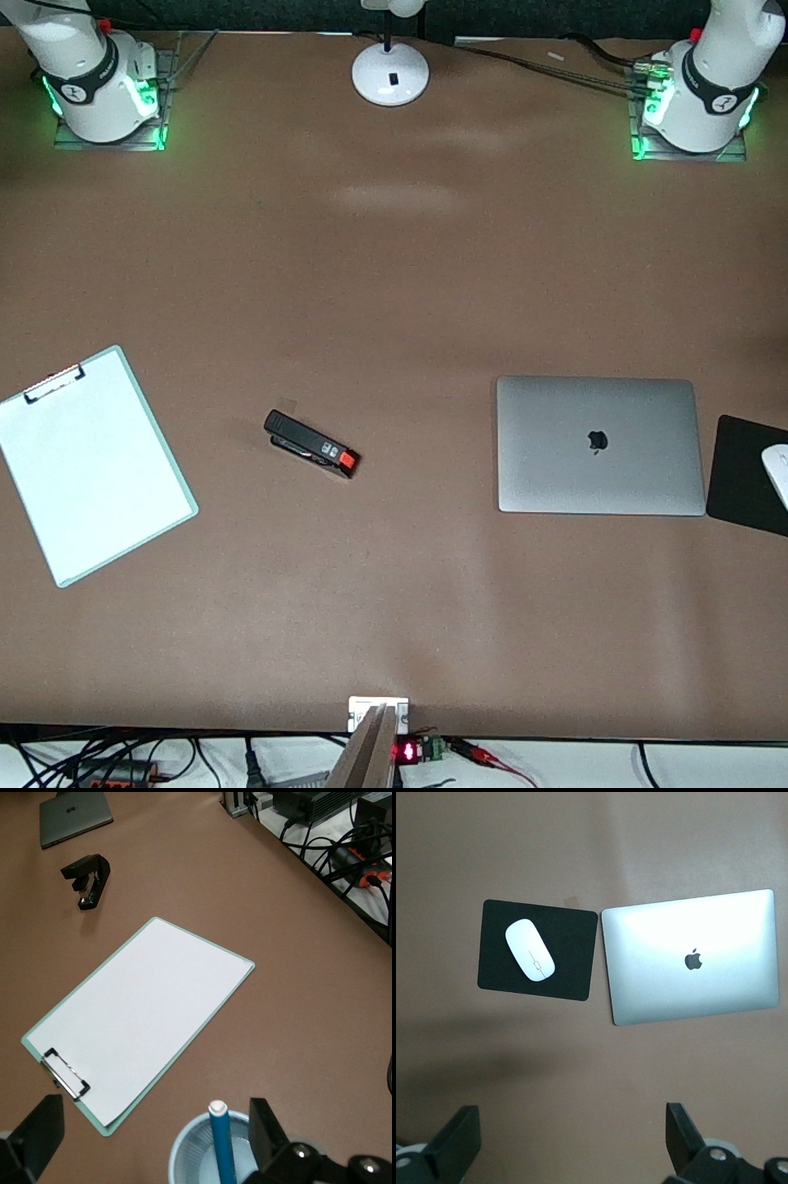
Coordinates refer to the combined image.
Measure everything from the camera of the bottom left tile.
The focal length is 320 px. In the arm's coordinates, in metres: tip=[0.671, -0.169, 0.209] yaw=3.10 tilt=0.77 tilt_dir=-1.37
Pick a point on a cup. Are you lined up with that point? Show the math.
Cup: at (190, 1155)
Spot straight below the gripper: (212, 1156)
Offset right in the image ≈ -0.014 m
Offset up in the image ≈ -0.004 m
Image right, in the arm's axes = (cos(yaw), sin(yaw)) = (cos(3.10), sin(3.10)) = (-0.999, 0.042)
Image up, in the arm's axes = (-sin(yaw), cos(yaw)) = (-0.042, -0.999)
Move = offset right × image right + offset up × image up = -0.014 × (-0.999, 0.042) + (-0.004) × (-0.042, -0.999) = (0.014, 0.003) m
Target = tip + move = (0.671, -0.169) + (0.014, 0.003) = (0.685, -0.166) m
Length of the move = √(0.014² + 0.003²) = 0.014 m
Lined up (within 0.02 m)? 0.014 < 0.02, so yes
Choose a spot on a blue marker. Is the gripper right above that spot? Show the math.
Blue marker: at (223, 1145)
Spot straight below the gripper: (212, 1156)
Offset right in the image ≈ 0.019 m
Offset up in the image ≈ -0.001 m
Image right, in the arm's axes = (cos(yaw), sin(yaw)) = (cos(3.10), sin(3.10)) = (-0.999, 0.042)
Image up, in the arm's axes = (-sin(yaw), cos(yaw)) = (-0.042, -0.999)
Move = offset right × image right + offset up × image up = 0.019 × (-0.999, 0.042) + (-0.001) × (-0.042, -0.999) = (-0.019, 0.002) m
Target = tip + move = (0.671, -0.169) + (-0.019, 0.002) = (0.652, -0.167) m
Length of the move = √((-0.019)² + 0.002²) = 0.019 m
Lined up (within 0.02 m)? 0.019 < 0.02, so yes
